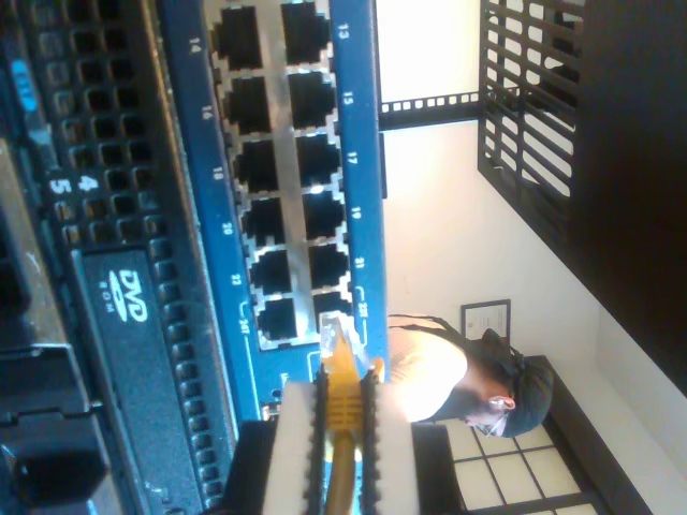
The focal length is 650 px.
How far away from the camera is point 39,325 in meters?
0.146

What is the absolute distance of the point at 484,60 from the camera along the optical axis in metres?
0.564

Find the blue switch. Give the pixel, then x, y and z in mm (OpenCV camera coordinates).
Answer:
(281, 161), at (-16, -21, 150)

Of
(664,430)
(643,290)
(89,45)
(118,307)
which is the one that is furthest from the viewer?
(664,430)

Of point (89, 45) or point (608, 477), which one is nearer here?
point (89, 45)

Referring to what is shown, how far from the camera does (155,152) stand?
13.6 centimetres

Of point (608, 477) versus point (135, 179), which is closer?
point (135, 179)

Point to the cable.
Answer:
[341,400]

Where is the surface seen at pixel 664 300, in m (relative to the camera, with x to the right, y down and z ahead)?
(0.151, 0.022, 0.318)

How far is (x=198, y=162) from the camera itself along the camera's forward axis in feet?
0.483

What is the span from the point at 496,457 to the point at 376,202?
378.5 centimetres

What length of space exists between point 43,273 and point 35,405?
0.120 feet

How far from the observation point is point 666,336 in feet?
1.051

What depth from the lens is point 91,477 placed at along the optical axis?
0.167 meters

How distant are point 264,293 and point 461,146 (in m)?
2.967

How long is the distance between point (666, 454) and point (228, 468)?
365.8 centimetres

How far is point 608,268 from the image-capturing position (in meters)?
0.372

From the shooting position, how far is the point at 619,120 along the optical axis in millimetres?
340

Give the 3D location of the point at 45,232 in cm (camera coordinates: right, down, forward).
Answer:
(-6.5, -0.5, 14.0)

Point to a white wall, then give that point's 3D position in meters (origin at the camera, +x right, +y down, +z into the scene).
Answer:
[451, 205], at (0.487, -0.241, 3.190)
